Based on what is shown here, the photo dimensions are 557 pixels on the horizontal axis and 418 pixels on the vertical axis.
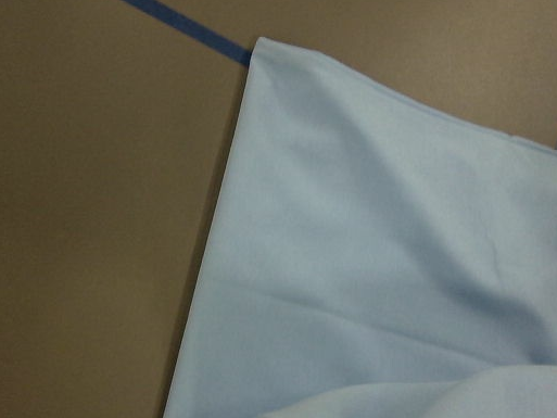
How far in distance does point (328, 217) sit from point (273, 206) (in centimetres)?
3.4

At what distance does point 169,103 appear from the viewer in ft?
0.938

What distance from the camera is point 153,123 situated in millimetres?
282

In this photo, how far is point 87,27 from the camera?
0.282 metres

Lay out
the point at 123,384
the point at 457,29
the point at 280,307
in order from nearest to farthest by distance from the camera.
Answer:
the point at 123,384 < the point at 280,307 < the point at 457,29

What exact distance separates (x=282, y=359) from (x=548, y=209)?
0.652ft

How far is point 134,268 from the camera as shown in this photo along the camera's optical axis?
10.51 inches

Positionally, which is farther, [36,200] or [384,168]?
[384,168]

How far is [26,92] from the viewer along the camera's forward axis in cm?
26.8

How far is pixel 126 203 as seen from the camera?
27.1cm

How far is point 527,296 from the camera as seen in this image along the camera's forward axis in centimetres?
31.8

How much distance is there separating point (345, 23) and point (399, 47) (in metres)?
0.038

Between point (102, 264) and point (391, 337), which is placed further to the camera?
point (391, 337)

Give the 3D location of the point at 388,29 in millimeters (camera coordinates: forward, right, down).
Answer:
(329, 70, -115)

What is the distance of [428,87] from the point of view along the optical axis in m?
0.329

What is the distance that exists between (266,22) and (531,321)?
24.5 cm

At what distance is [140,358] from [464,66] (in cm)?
27.0

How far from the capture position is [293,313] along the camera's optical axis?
0.927 ft

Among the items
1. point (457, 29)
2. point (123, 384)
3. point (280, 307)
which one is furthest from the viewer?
point (457, 29)

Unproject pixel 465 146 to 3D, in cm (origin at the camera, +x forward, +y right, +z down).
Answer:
(32.5, 11.8, -4.0)

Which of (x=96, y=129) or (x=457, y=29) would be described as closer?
(x=96, y=129)

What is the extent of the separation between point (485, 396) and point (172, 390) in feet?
0.496

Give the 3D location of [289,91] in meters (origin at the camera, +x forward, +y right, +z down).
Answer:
(0.300, 0.006, -0.069)
